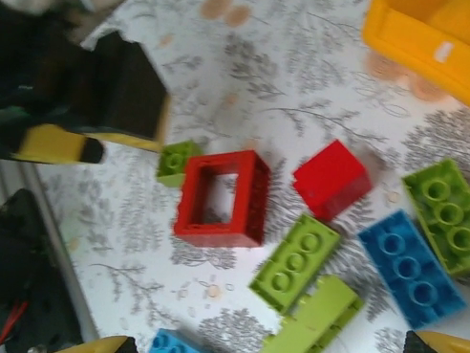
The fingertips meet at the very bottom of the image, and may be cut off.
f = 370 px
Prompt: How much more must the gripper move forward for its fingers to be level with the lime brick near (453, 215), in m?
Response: 0.120

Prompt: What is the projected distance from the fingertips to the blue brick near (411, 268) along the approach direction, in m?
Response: 0.105

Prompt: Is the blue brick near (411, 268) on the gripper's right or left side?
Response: right

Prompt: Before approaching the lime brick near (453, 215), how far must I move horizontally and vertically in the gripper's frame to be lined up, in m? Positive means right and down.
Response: [0.107, 0.021]

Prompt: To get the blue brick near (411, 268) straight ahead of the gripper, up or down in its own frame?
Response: down

